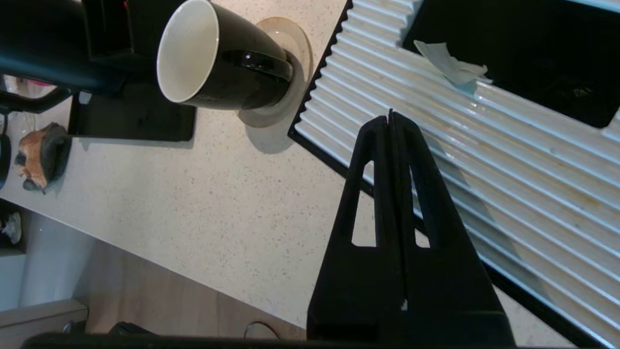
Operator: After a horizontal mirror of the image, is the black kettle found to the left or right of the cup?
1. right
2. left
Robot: 1
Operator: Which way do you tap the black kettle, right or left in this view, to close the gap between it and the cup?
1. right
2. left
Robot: 1
